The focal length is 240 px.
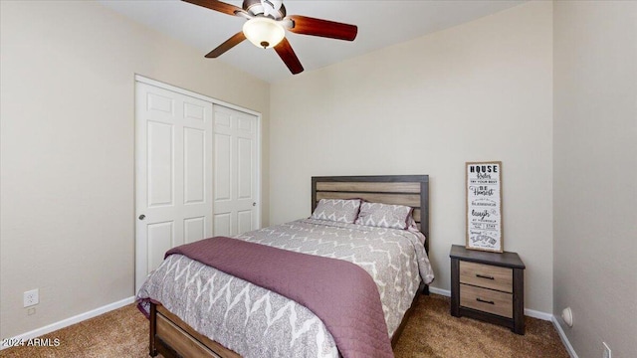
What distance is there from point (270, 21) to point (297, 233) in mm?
1617

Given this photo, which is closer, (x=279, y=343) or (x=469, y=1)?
(x=279, y=343)

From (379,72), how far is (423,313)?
2.58 meters

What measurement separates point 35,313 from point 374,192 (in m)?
3.08

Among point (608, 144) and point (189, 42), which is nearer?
point (608, 144)

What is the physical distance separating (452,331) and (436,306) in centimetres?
39

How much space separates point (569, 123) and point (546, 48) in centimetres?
84

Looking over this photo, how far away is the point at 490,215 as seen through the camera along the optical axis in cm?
223

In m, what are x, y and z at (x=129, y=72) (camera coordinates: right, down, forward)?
(-1.82, -1.03, 2.35)

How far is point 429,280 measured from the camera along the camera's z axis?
2.12 meters

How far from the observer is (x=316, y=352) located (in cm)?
91

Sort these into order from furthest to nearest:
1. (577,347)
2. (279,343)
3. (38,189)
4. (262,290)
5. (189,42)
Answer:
1. (189,42)
2. (38,189)
3. (577,347)
4. (262,290)
5. (279,343)

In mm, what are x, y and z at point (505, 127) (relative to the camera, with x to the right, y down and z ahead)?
(1701, -467, 2229)

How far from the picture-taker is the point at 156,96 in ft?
8.44

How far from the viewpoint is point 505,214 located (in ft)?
7.28

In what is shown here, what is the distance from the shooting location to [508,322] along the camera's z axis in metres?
1.88

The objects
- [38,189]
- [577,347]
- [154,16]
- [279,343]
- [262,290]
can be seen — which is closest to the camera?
[279,343]

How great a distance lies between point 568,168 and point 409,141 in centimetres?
128

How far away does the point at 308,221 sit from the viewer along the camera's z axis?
9.14ft

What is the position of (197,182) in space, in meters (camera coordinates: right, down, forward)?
(-1.47, 0.04, 2.96)

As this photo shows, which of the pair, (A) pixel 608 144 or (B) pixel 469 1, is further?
(B) pixel 469 1

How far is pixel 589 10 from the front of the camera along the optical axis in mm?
1450

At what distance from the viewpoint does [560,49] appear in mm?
1884
